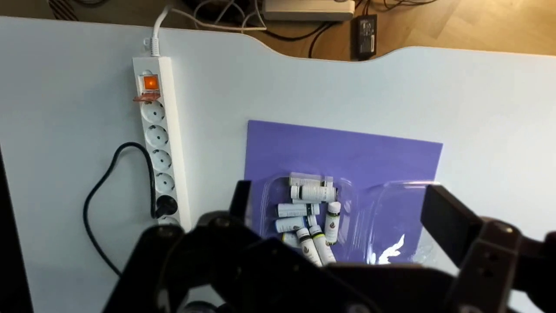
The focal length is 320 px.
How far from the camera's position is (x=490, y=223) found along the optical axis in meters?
0.12

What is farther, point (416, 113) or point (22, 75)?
point (22, 75)

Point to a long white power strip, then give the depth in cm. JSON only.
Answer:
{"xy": [158, 143], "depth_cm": 54.5}

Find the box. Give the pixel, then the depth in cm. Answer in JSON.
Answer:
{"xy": [354, 212], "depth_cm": 57.6}

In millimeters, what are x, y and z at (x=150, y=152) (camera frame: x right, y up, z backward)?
(-222, 9, -544)

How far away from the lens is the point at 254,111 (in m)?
0.54

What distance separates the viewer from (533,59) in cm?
47.9

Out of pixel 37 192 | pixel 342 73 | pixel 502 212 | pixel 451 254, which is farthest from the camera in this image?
pixel 37 192

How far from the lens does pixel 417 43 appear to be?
116.9 centimetres

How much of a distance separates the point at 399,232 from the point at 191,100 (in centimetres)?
43.8

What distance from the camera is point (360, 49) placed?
1.17 m

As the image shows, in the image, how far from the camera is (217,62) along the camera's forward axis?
52.5 cm

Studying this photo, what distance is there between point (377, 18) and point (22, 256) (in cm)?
125.0

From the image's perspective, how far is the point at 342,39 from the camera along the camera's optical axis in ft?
3.89

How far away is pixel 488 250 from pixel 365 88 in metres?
0.45

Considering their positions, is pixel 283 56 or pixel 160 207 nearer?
pixel 283 56

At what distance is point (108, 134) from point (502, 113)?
669 mm

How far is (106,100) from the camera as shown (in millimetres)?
561

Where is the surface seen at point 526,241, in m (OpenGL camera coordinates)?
(0.089, -0.030, -0.115)
